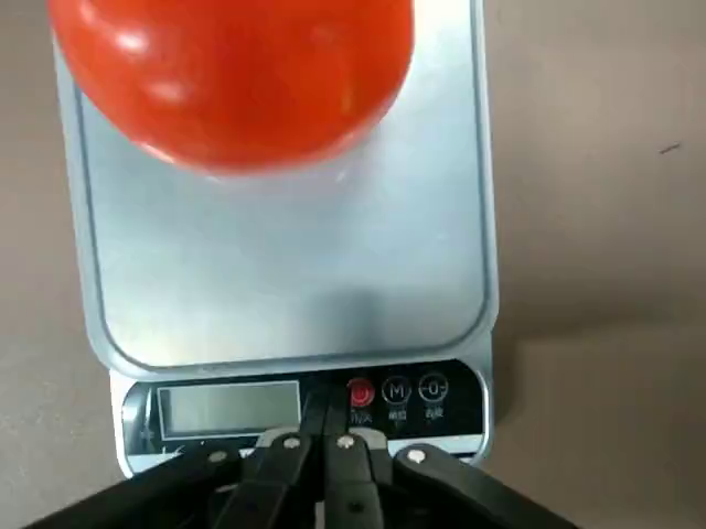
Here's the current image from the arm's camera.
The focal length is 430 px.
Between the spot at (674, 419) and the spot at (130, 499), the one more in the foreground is the spot at (130, 499).
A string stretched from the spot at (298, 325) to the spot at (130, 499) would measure 7.4 cm.
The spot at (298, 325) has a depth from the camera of 15.0 cm.
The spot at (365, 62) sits 9.6 cm from the camera.
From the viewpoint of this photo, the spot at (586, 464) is 19.4 cm away.
